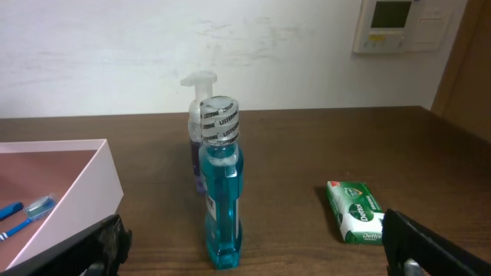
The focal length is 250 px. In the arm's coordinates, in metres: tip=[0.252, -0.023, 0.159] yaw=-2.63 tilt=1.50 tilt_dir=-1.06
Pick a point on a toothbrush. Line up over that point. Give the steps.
Toothbrush: pixel (38, 210)
Going straight down, the gripper lands: below the picture
Offset right in the picture: about -0.260 m
Offset up in the picture: about 0.161 m
Picture right, in the arm's axes = (cos(yaw), sin(yaw)) = (cos(-2.63), sin(-2.63)) = (-0.872, -0.490)
Picture up, in the arm's axes = (-sin(yaw), cos(yaw)) = (0.490, -0.872)
Move = offset right * picture right + offset up * picture up = -0.260 * (-0.872, -0.490) + 0.161 * (0.490, -0.872) = (0.306, -0.013) m
New position = tip + move = (0.252, -0.023) + (0.306, -0.013) = (0.558, -0.036) m
Length of the move = sqrt(0.306^2 + (-0.013)^2) = 0.306 m
Lined up before the move (within 0.02 m)? 0.306 >= 0.02, so no
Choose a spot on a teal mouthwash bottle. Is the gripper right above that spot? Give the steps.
Teal mouthwash bottle: pixel (220, 152)
Going straight down, the gripper lands: below the picture
Offset right in the picture: about -0.019 m
Offset up in the picture: about 0.106 m
Picture right, in the arm's axes = (cos(yaw), sin(yaw)) = (cos(-2.63), sin(-2.63)) = (-0.872, -0.490)
Picture up, in the arm's axes = (-sin(yaw), cos(yaw)) = (0.490, -0.872)
Move = offset right * picture right + offset up * picture up = -0.019 * (-0.872, -0.490) + 0.106 * (0.490, -0.872) = (0.069, -0.083) m
New position = tip + move = (0.252, -0.023) + (0.069, -0.083) = (0.321, -0.106) m
Length of the move = sqrt(0.069^2 + (-0.083)^2) = 0.108 m
Lined up (within 0.02 m)? 0.108 >= 0.02, so no
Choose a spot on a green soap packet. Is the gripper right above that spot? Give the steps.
Green soap packet: pixel (358, 213)
Going straight down, the gripper lands: below the picture
Offset right in the picture: about 0.134 m
Offset up in the picture: about 0.145 m
Picture right, in the arm's axes = (cos(yaw), sin(yaw)) = (cos(-2.63), sin(-2.63)) = (-0.872, -0.490)
Picture up, in the arm's axes = (-sin(yaw), cos(yaw)) = (0.490, -0.872)
Move = offset right * picture right + offset up * picture up = 0.134 * (-0.872, -0.490) + 0.145 * (0.490, -0.872) = (-0.046, -0.192) m
New position = tip + move = (0.252, -0.023) + (-0.046, -0.192) = (0.206, -0.215) m
Length of the move = sqrt((-0.046)^2 + (-0.192)^2) = 0.197 m
Lined up (within 0.02 m)? 0.197 >= 0.02, so no
